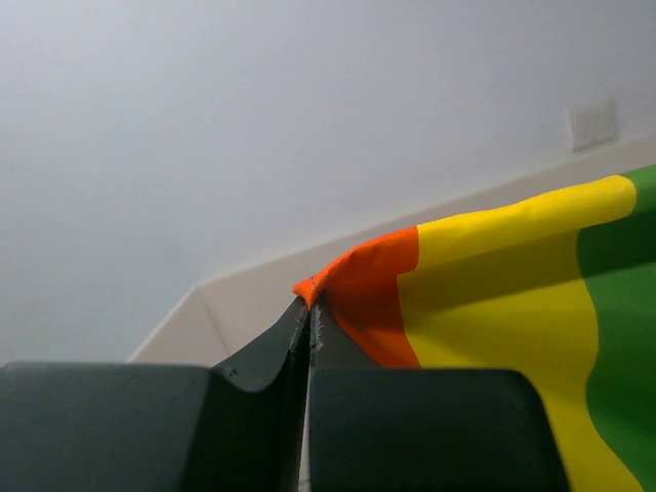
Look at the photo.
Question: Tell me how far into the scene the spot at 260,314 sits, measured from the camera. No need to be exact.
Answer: 34 inches

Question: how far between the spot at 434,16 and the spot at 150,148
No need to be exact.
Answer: 23 inches

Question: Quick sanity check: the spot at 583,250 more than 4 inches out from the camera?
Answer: yes

